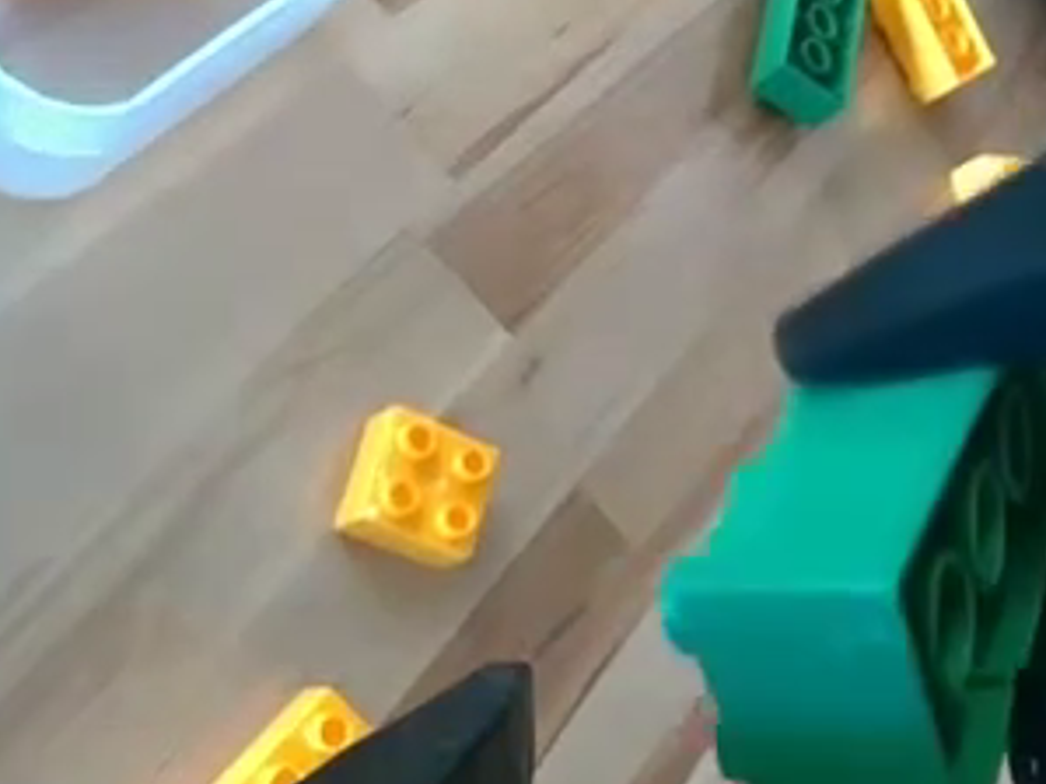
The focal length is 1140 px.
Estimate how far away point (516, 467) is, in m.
0.34
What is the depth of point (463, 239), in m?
0.34
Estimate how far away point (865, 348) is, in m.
0.11
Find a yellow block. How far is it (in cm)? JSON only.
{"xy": [918, 5], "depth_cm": 46.2}
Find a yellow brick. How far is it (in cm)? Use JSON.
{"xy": [421, 477], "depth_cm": 30.0}
